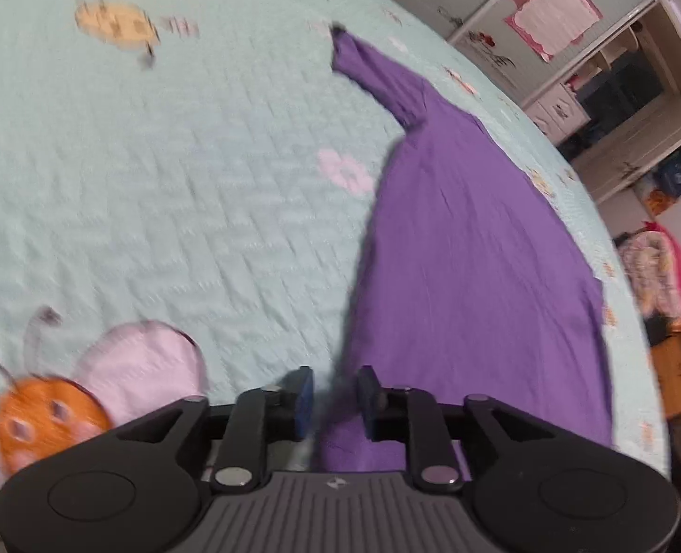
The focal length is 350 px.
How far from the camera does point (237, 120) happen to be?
21.7 centimetres

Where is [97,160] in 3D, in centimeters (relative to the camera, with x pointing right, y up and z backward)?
(-12.4, 6.1, -14.0)

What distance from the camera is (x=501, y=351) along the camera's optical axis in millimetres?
251

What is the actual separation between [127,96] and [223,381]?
0.185 meters

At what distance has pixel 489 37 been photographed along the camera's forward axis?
174.9 centimetres

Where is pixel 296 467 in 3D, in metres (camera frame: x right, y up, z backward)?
(-0.018, -0.077, -0.125)

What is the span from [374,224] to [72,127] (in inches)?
8.09

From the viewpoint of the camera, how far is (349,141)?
0.283 meters

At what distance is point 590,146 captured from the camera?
9.457 feet

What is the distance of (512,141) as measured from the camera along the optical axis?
2.470 feet

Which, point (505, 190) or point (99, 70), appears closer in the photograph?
point (99, 70)

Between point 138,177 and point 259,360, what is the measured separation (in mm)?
111

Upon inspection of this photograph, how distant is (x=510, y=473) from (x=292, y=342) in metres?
0.119

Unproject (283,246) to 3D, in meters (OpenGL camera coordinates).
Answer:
(-0.031, 0.016, -0.186)

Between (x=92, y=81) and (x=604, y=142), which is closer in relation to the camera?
(x=92, y=81)

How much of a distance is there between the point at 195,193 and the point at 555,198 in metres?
0.897

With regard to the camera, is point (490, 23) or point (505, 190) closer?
point (505, 190)

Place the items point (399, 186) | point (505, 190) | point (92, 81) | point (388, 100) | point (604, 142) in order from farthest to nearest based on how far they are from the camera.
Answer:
point (604, 142) → point (505, 190) → point (388, 100) → point (399, 186) → point (92, 81)

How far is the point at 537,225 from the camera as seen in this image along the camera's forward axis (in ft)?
1.619

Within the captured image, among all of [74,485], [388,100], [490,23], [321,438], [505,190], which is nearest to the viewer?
[74,485]

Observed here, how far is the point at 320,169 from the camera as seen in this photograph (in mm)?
240

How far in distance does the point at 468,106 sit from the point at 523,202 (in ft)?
0.912

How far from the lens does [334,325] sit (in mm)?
180
